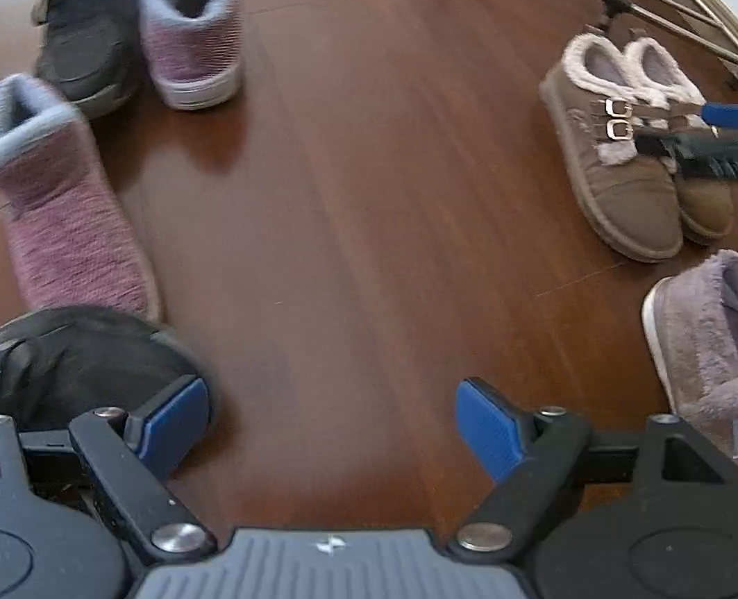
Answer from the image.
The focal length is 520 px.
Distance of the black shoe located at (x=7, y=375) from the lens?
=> about 23.0cm
